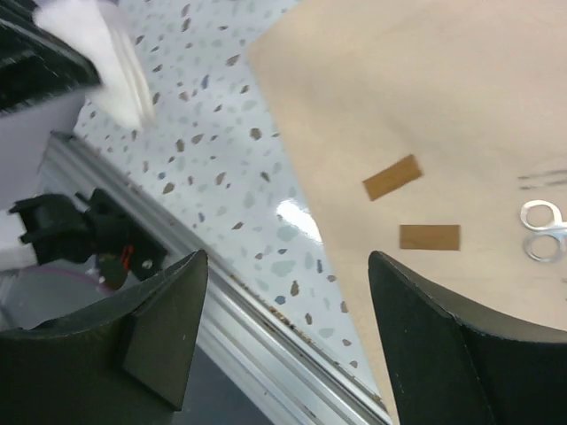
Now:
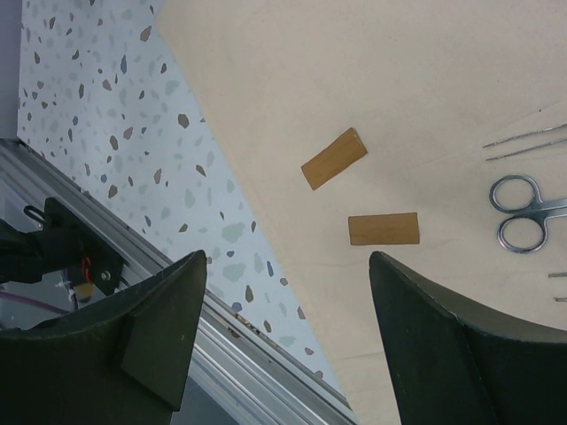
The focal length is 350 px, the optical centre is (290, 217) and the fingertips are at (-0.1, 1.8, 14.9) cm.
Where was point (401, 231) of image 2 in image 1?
[445, 239]
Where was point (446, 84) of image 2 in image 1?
[493, 129]
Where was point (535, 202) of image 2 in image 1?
[556, 224]
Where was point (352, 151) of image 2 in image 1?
[409, 173]
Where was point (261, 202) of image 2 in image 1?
[321, 208]
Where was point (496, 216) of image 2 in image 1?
[524, 232]
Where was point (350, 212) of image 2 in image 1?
[402, 221]
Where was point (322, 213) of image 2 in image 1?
[376, 221]
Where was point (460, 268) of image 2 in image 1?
[492, 272]
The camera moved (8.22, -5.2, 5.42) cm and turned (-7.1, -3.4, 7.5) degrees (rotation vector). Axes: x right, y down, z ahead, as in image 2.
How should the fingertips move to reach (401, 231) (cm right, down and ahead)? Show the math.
In image 1: (445, 239)
Lens distortion: small
Corrected for the turn = (445, 239) rotated by (7.1, 3.4, -7.5) degrees = (470, 173)
Disparity in x = 470 - 401 = 69 px
Pixels from centre = 470 - 290 = 180 px
Depth = (focal length × move right - pixels from centre × move ahead) / disparity = (350 × 8.22 - 180 × 5.42) / 69 = (2877 - 975.6) / 69 = 1901.4 / 69 = 27.6 cm
Right of the camera = (x - centre x) × depth / focal length = (401 - 290) × 27.6 / 350 = 8.8 cm
Down from the camera = (y - centre y) × depth / focal length = (231 - 217) × 27.6 / 350 = 1.1 cm
From the fingertips = (right, down, depth) - fingertips = (8.8, 1.1, 27.6) - (-0.1, 1.8, 14.9) = (8.9, -0.7, 12.7) cm
Between the fingers? no
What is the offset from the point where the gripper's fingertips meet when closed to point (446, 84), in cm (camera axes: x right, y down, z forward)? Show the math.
In image 1: (493, 129)
Lens distortion: small
Corrected for the turn = (493, 129) rotated by (7.1, 3.4, -7.5) degrees = (515, 47)
Disparity in x = 515 - 446 = 69 px
Pixels from centre = 515 - 290 = 225 px
Depth = (focal length × move right - pixels from centre × move ahead) / disparity = (350 × 8.22 - 225 × 5.42) / 69 = (2877 - 1219.5) / 69 = 1657.5 / 69 = 24.0 cm
Right of the camera ≈ 10.8 cm
Down from the camera ≈ -9.3 cm
From the fingertips = (right, down, depth) - fingertips = (10.8, -9.3, 24.0) - (-0.1, 1.8, 14.9) = (10.9, -11.1, 9.1) cm
Between the fingers? no
